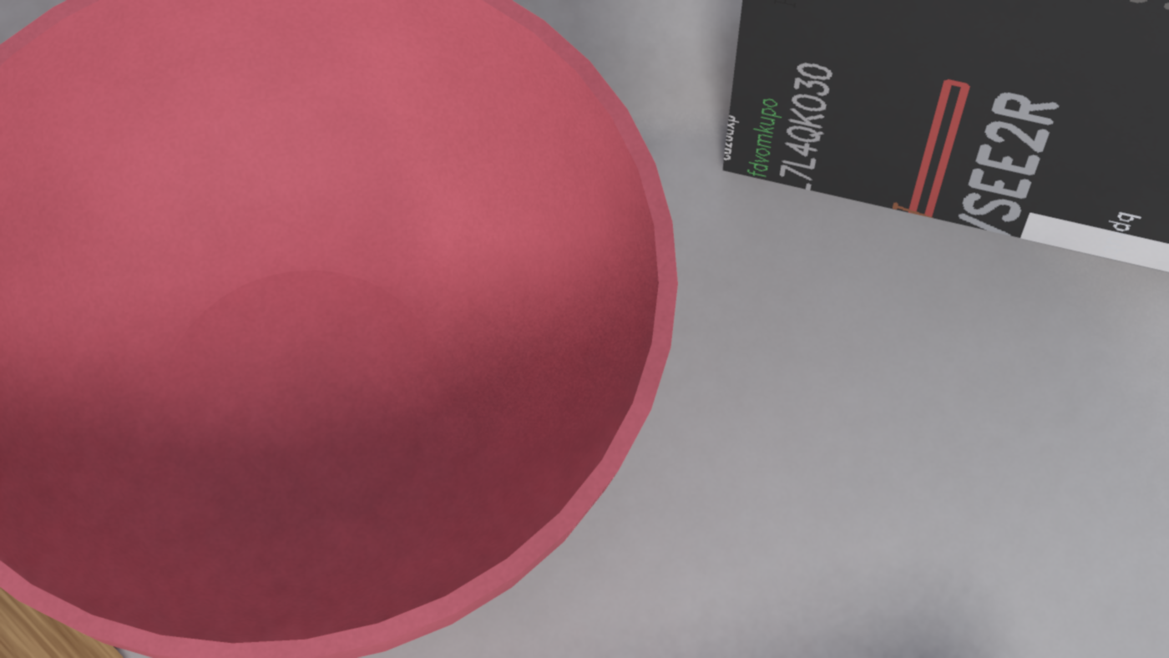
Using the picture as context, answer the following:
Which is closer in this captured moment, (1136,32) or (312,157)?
(1136,32)

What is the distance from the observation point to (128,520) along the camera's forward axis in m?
0.372

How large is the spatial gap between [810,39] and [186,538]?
0.134 meters

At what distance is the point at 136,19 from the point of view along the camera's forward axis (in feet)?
1.234

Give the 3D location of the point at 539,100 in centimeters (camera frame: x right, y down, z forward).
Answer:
(-0.8, -3.9, 37.5)

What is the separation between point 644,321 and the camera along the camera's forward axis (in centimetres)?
35.3

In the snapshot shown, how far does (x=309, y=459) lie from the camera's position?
382 millimetres

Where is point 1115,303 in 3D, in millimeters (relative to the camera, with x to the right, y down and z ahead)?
(96, -5, 401)

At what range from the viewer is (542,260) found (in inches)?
15.14

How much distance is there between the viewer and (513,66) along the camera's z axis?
376 millimetres

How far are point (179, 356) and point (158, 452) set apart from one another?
0.019 m

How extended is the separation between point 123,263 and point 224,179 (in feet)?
0.077

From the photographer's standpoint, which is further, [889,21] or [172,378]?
[172,378]

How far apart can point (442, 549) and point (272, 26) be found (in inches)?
3.76

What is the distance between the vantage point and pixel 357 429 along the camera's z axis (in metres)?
0.384

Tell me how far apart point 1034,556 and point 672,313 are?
0.273 feet

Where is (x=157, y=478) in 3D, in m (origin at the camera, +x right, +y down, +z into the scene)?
(-0.073, 0.026, 0.380)

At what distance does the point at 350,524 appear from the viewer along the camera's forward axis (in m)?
0.376

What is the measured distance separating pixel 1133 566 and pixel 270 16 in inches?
6.90

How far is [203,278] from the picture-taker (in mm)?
397

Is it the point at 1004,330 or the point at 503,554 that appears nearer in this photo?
the point at 503,554
